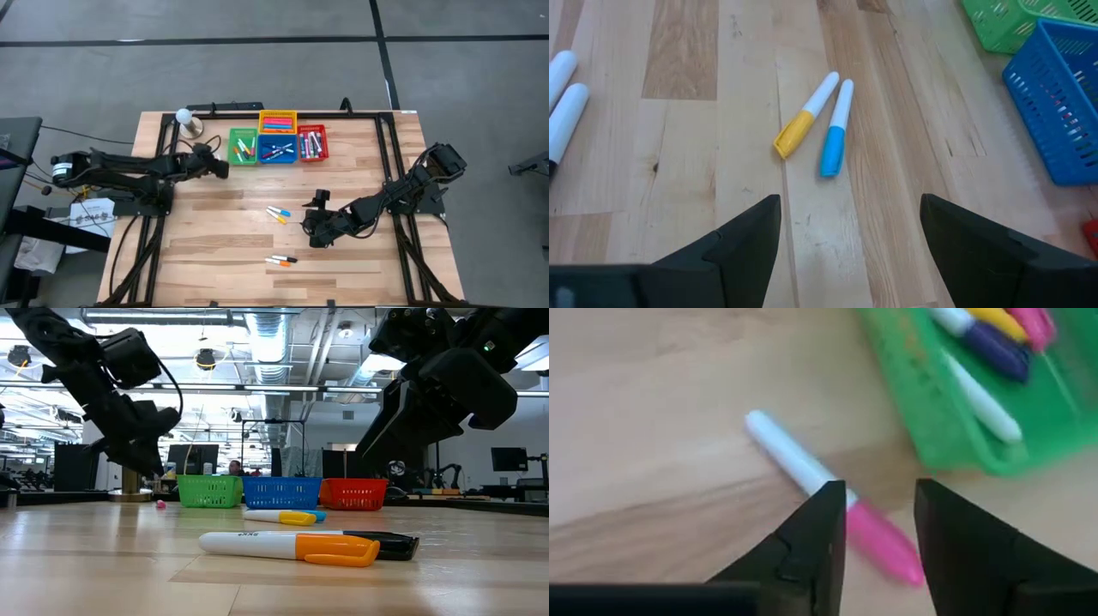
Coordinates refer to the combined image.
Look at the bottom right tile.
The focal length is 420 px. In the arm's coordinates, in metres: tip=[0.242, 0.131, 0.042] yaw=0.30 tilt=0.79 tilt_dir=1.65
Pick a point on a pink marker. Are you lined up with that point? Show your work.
Pink marker: at (878, 541)
Going straight down, the gripper lands at: (843, 536)
Offset right in the picture ~ 0.013 m
Offset up in the picture ~ -0.002 m
Picture right, in the arm's axes = (cos(yaw), sin(yaw)) = (cos(0.30), sin(0.30)) = (0.955, 0.296)
Picture up, in the arm's axes = (-sin(yaw), cos(yaw)) = (-0.296, 0.955)
Move = offset right * picture right + offset up * picture up = 0.013 * (0.955, 0.296) + (-0.002) * (-0.296, 0.955) = (0.013, 0.002) m
New position = tip + move = (0.242, 0.131) + (0.013, 0.002) = (0.255, 0.133) m
Distance to move = sqrt(0.013**2 + 0.002**2) = 0.013 m
Lined up (within 0.02 m)? 0.013 < 0.02, so yes
